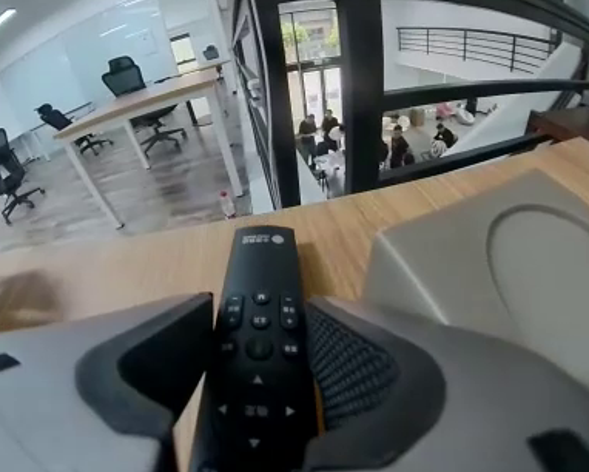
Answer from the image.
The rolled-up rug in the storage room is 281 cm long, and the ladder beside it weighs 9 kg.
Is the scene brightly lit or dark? The scene is brightly lit.
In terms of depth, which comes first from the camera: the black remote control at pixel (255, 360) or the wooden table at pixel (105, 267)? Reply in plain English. For the black remote control at pixel (255, 360) versus the wooden table at pixel (105, 267), closer to the camera is the black remote control.
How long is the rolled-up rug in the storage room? 281 cm
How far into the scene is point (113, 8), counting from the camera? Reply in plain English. Looking through the camera, point (113, 8) is about 210.5 centimetres away.
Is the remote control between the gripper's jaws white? No, it's black.
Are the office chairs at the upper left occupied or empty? The office chairs are empty.
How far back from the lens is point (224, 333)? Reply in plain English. Point (224, 333) is at a depth of 10.4 centimetres.
